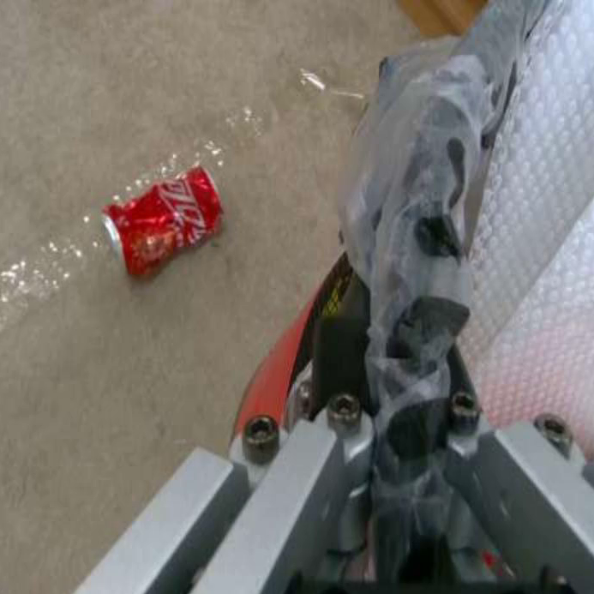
Okay, and how long is the red can at (161, 221) (millimeters)? Digits only. -> 120
